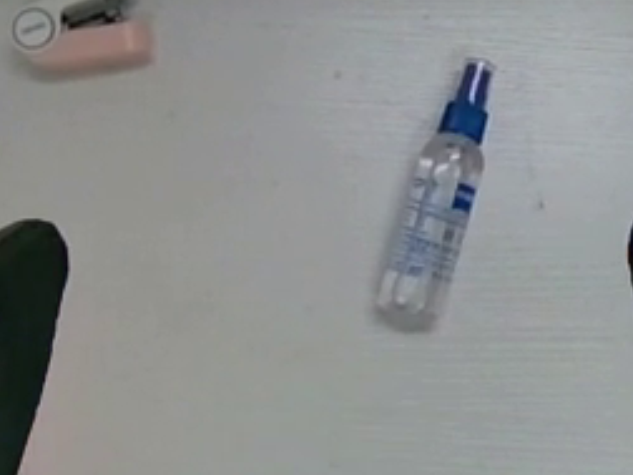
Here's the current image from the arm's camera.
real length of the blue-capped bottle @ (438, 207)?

13.9 cm

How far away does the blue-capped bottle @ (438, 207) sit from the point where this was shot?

49.5 cm

